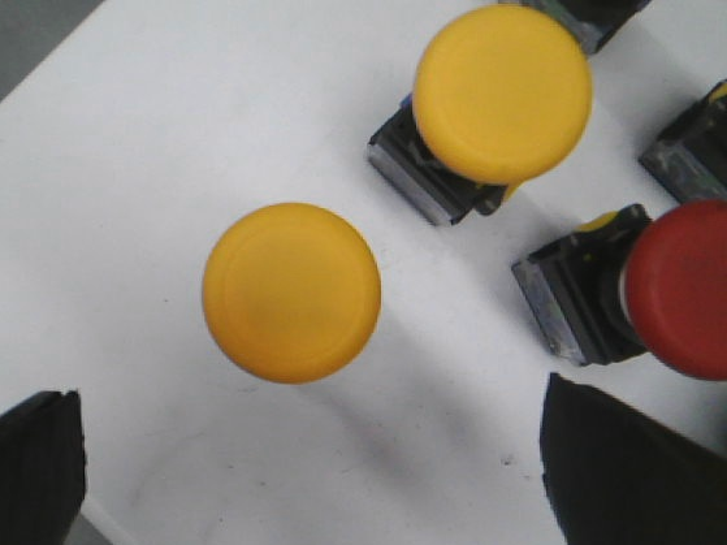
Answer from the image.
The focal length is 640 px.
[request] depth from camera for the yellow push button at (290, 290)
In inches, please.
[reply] 5.3 inches.
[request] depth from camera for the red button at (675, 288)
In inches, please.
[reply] 5.3 inches.
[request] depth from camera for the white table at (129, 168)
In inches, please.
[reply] 8.1 inches.
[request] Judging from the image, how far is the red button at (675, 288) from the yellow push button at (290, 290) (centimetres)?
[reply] 8.1 centimetres.
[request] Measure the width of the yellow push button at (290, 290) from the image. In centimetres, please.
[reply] 3.8 centimetres.
